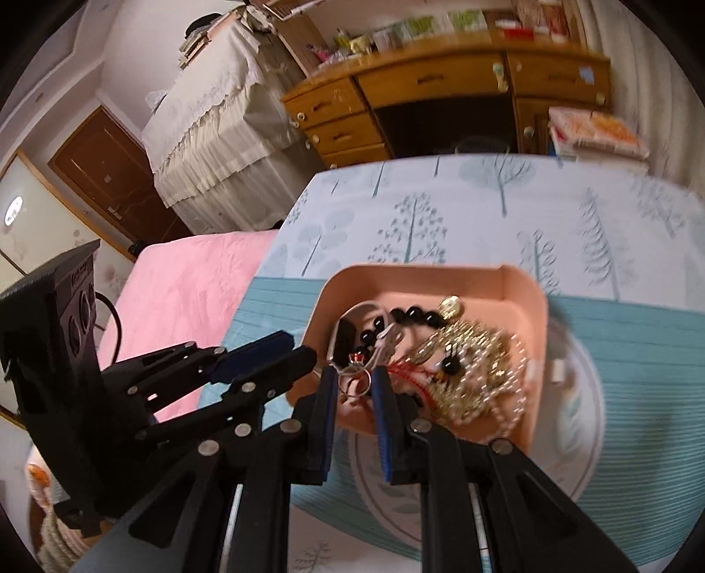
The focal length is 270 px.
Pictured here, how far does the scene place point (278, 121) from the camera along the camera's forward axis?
950 mm

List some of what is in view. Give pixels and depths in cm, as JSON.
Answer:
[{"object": "red stone", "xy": [357, 359], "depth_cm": 19.9}]

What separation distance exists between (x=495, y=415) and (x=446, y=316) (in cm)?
8.9

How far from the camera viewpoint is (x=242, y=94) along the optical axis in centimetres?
82.1

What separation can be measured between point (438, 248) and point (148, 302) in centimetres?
116.1

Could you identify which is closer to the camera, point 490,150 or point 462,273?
point 462,273

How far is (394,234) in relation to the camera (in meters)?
0.287

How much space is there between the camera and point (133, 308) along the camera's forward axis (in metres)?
1.017

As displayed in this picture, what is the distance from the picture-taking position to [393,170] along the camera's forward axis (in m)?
0.346

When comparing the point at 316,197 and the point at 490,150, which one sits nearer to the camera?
the point at 316,197

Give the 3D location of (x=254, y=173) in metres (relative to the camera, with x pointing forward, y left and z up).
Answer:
(1.153, 0.484, 0.640)

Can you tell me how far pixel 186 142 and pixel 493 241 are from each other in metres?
1.686

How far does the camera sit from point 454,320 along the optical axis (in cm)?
20.8

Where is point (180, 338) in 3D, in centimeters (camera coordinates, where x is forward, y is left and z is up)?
(63.4, 47.9, -9.8)

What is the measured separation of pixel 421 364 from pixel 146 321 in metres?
1.076

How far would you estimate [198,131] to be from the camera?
3.419ft

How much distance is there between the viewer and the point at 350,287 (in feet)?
0.789

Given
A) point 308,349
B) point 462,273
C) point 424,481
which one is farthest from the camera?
point 462,273
